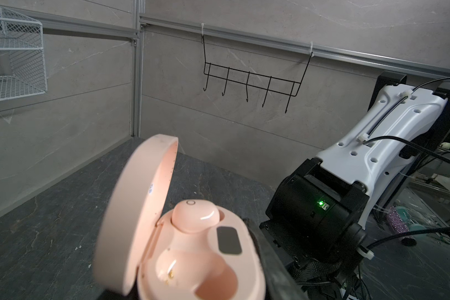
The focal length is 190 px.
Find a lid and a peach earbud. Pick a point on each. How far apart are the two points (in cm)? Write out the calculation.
Lid: at (132, 214), depth ≈ 6.0 cm
Peach earbud: at (195, 214), depth ≈ 8.0 cm
Offset in the image plane ≈ 2.1 cm
Depth offset = 8.0 − 6.0 = 2.0 cm
Straight-line distance = √(offset in the image plane² + depth offset²) = √(2.1² + 2.0²) = 2.9 cm
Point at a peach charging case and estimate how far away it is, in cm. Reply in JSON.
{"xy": [200, 266], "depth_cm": 6.6}
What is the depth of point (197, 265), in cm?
6.6
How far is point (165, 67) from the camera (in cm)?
78.0
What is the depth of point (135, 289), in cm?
6.1
